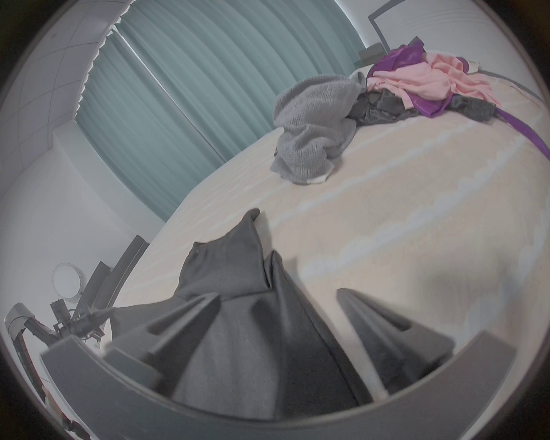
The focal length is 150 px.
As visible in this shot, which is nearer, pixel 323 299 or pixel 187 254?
pixel 323 299

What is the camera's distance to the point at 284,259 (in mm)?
131

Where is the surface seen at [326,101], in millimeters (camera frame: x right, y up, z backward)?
(81, 181, -183)

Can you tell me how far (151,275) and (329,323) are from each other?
476 mm

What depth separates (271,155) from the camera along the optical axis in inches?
16.21

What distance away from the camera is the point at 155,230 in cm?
197.8

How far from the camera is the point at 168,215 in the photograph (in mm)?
2117

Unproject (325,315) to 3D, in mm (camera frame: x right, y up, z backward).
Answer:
(33, -60, -81)

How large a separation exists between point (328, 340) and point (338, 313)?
0.058 feet

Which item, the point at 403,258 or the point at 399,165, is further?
the point at 399,165

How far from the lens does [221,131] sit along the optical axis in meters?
1.29

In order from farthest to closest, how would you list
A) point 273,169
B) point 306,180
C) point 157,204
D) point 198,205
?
1. point 157,204
2. point 198,205
3. point 273,169
4. point 306,180

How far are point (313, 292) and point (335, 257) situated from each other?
31 millimetres

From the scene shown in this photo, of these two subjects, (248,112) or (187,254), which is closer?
(187,254)

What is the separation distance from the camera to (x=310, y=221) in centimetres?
14.6

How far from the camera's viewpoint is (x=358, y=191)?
5.35 inches

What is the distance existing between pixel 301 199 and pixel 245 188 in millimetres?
184

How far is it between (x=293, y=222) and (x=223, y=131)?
152.2cm

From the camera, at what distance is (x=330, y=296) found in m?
0.09

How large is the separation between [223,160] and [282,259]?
5.286ft

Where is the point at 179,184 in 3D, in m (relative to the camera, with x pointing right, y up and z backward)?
(-1.248, 0.468, -1.715)

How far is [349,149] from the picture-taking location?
0.665 ft

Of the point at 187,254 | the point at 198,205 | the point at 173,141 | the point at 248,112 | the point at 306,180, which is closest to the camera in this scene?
the point at 306,180
